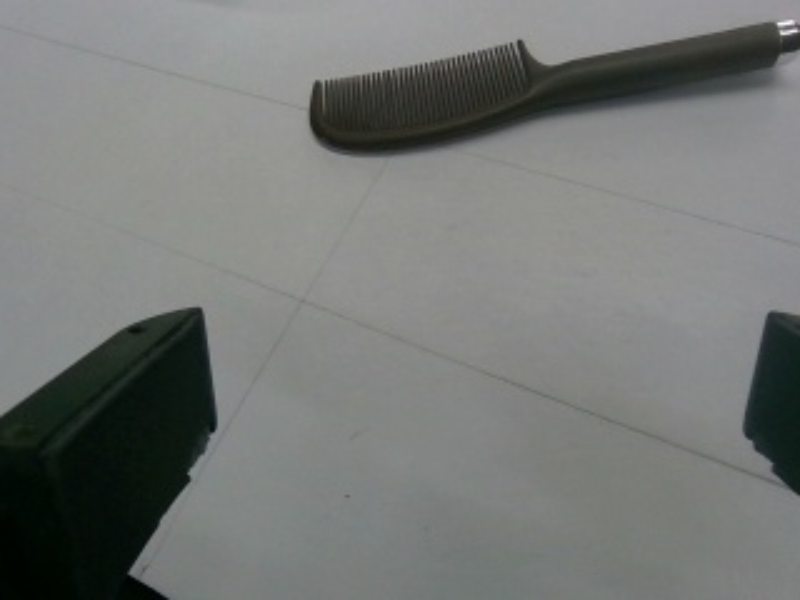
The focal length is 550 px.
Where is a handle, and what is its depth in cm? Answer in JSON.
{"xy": [738, 51], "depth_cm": 23.3}
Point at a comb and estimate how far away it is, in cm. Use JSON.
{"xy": [393, 108], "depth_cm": 25.7}
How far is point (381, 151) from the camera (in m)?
0.249
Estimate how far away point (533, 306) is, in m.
0.207
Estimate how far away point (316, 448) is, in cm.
19.1
